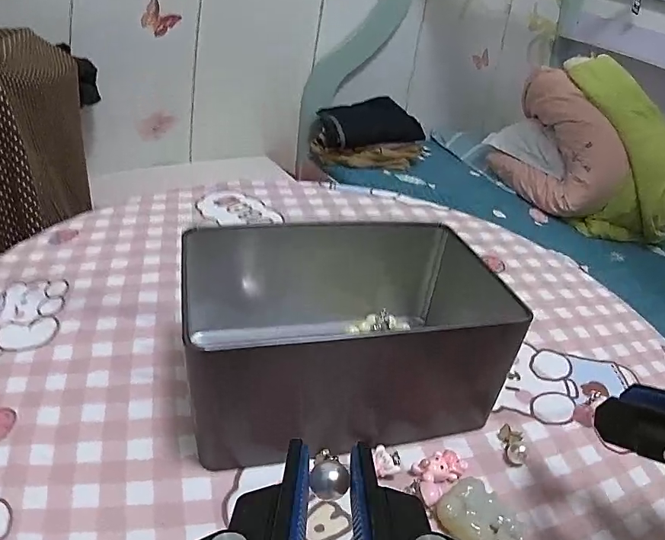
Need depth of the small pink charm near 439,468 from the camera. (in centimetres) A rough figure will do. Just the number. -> 19
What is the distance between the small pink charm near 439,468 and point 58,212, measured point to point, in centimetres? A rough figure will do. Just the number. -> 84
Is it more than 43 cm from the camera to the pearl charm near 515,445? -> No
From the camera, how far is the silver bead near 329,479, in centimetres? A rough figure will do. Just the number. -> 11
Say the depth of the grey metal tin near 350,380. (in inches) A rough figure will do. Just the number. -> 7
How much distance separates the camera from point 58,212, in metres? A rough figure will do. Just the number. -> 0.78
